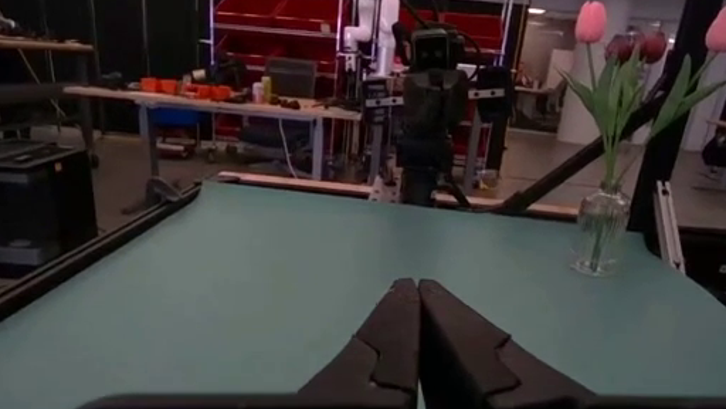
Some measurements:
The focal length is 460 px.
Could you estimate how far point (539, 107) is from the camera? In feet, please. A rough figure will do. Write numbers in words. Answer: Seventeen feet.
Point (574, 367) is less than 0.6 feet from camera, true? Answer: No.
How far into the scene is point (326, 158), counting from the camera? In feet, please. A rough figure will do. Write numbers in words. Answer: Twelve feet.
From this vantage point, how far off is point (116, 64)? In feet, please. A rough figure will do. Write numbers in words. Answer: Fourteen feet.
